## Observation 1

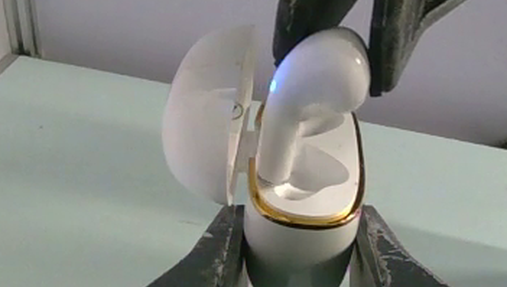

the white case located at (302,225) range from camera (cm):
11
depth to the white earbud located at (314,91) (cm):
10
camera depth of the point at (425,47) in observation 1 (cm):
81
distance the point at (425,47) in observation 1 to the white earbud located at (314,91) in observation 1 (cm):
75
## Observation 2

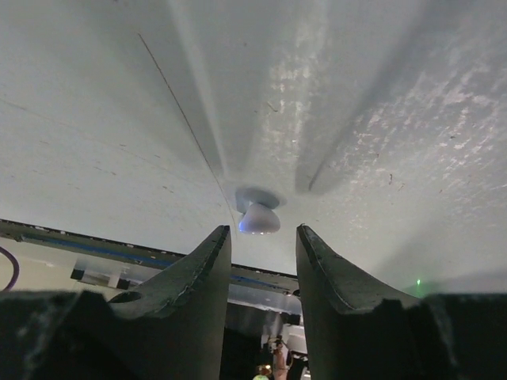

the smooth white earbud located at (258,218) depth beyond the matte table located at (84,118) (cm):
3
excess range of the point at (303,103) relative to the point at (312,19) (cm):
2
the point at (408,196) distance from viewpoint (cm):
12
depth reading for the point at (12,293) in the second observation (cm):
4
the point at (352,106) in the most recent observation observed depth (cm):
8
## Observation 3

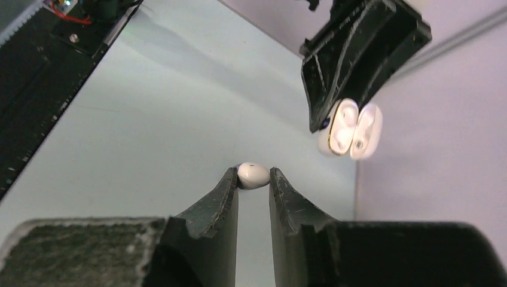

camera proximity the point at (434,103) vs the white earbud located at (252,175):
white earbud located at (252,175)
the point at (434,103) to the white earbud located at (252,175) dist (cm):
74
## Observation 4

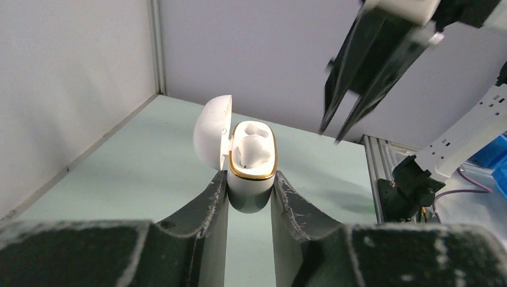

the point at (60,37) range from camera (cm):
50
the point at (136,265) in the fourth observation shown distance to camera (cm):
4
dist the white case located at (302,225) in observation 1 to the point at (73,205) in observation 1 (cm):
59
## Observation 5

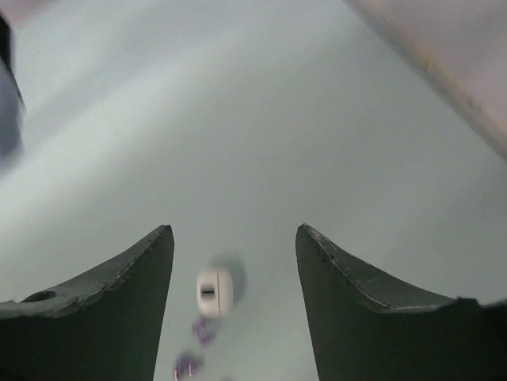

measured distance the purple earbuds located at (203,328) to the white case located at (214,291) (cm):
5
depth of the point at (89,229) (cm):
48
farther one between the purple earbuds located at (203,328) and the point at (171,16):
point at (171,16)
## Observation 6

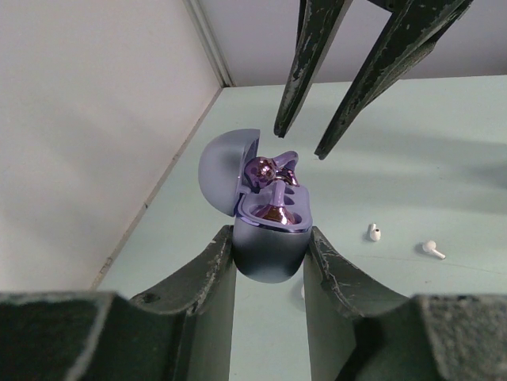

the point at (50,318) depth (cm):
3
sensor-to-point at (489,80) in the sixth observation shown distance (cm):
63
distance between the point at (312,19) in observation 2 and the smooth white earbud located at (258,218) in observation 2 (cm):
10
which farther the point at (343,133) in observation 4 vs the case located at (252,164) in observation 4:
point at (343,133) in observation 4
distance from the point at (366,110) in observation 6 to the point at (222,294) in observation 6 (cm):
67
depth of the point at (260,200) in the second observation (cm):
16
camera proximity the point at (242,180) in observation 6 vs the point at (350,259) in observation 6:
point at (242,180) in observation 6
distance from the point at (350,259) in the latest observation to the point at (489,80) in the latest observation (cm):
47
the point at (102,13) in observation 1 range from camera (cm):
88
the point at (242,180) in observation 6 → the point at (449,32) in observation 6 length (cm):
74
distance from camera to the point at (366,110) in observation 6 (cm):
68
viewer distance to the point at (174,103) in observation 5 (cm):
51
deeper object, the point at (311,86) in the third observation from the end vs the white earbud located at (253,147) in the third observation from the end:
point at (311,86) in the third observation from the end
